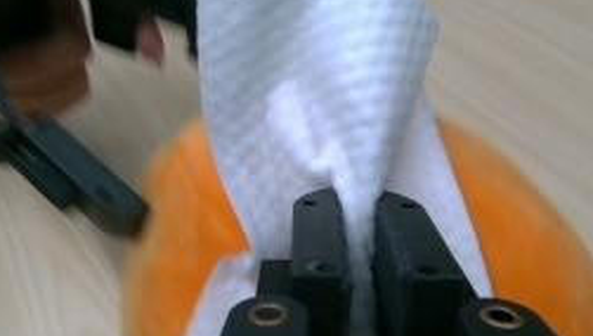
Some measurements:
- Does the sheet @ <322, 88> lie farther from the camera than point <445, 334>? Return a boolean.
- true
- Point <554, 43> vs point <282, 282>: how much deeper into the scene is the first? Reply in plain English.
- Just about 22.8 centimetres.
- Say which is more distant from the camera: point <138, 128> or point <62, 299>. Reply in plain English.
- Point <138, 128> is further away.
- Please identify which of point <402, 235> and point <1, 119> is nearest the camera. Reply in plain English.
- Point <402, 235> is nearer the lens.
